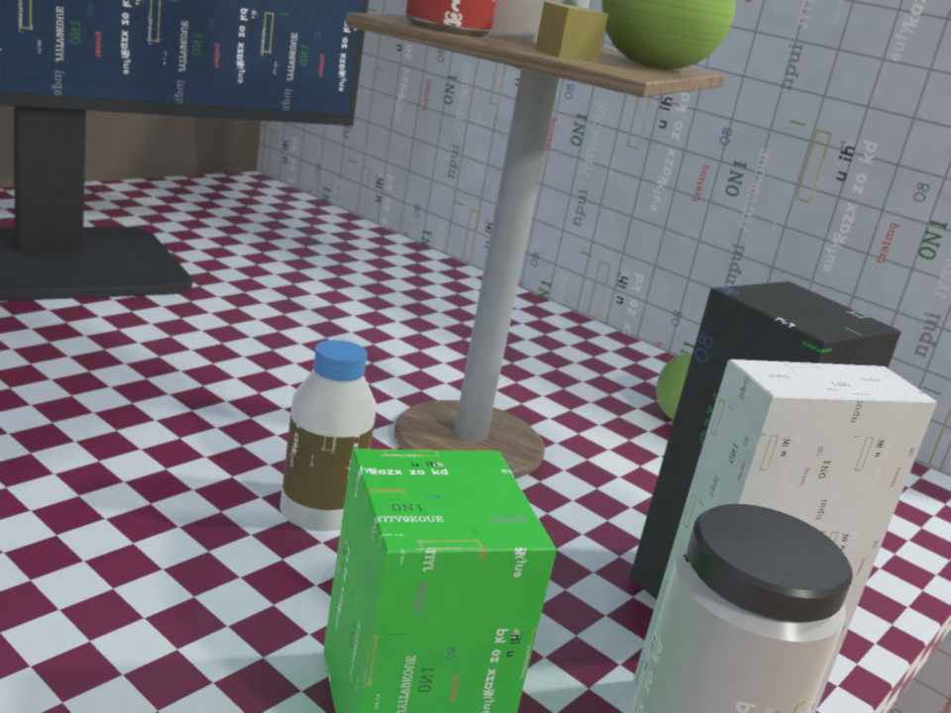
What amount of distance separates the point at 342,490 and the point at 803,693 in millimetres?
297

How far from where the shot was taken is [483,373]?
70.4 centimetres

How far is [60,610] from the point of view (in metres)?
0.499

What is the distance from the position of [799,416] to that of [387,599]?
0.192 m

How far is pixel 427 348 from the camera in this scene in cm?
89.3

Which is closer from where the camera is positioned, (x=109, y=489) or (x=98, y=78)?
(x=109, y=489)

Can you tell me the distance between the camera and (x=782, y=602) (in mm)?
370

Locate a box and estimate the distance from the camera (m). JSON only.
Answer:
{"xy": [434, 584], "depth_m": 0.401}

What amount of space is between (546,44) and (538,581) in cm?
32.1

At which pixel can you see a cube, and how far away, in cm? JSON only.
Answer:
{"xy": [571, 32], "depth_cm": 56.4}

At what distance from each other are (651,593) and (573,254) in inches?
20.04

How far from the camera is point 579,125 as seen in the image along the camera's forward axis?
39.66 inches

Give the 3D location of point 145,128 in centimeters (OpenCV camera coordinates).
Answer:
(-40.2, -27.8, 120.9)

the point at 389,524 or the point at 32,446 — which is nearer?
the point at 389,524

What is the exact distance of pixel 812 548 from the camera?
40.0 cm

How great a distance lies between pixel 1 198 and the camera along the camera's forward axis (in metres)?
1.068

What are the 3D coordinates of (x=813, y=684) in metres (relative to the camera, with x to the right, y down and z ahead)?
(0.133, 0.129, 0.392)

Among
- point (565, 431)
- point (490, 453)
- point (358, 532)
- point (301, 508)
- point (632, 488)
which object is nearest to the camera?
point (358, 532)

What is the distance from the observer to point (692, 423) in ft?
1.834
